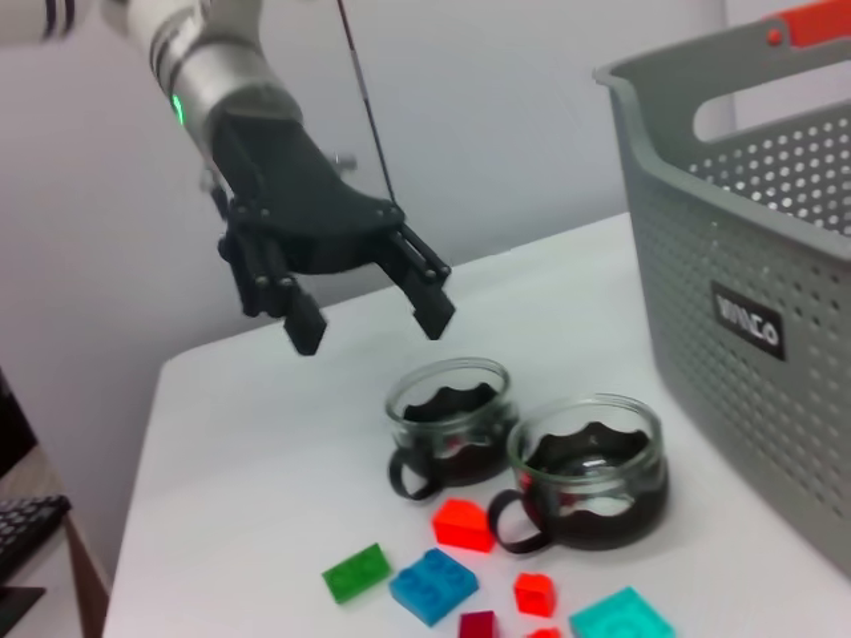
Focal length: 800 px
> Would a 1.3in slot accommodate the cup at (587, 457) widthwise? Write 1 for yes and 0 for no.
0
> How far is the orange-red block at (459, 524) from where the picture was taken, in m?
approx. 0.419m
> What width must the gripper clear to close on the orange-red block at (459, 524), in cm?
approx. 2.3cm
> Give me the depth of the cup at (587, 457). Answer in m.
approx. 0.433m
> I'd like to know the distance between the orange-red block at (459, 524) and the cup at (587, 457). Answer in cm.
approx. 7.7cm
